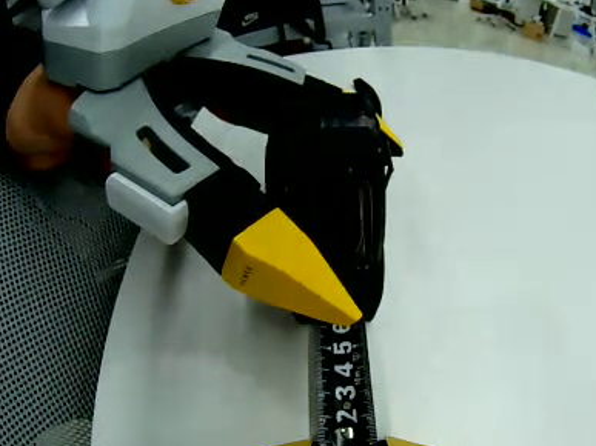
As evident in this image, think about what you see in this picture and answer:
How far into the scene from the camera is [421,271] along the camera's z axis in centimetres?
16.1

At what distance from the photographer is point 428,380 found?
12.2 centimetres

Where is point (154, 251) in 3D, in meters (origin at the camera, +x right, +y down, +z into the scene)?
(-0.099, 0.016, 0.209)

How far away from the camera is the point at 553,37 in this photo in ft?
7.802

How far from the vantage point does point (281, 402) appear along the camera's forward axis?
0.129m

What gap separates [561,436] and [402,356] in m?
0.090

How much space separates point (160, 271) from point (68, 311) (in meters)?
0.080

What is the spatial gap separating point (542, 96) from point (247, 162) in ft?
1.126

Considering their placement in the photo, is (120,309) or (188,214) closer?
(188,214)

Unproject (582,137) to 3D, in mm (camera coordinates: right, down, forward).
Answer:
(278, -104, 230)

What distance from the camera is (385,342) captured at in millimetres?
139

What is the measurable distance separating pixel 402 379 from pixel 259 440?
7.0 cm

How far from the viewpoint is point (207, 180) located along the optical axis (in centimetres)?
11.5

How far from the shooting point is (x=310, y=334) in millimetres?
146

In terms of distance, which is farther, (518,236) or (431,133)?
(431,133)

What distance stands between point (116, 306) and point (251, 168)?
0.474 feet

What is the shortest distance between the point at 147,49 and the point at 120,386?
0.550ft

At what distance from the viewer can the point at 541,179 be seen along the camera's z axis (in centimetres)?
19.5

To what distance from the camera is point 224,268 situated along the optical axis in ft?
0.375

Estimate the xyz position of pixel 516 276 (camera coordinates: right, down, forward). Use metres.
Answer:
(0.119, 0.025, 0.148)

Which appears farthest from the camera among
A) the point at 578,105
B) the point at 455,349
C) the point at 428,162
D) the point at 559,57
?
the point at 559,57

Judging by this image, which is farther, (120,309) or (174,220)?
(120,309)

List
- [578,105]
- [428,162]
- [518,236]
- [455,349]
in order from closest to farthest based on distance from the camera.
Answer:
1. [455,349]
2. [518,236]
3. [428,162]
4. [578,105]
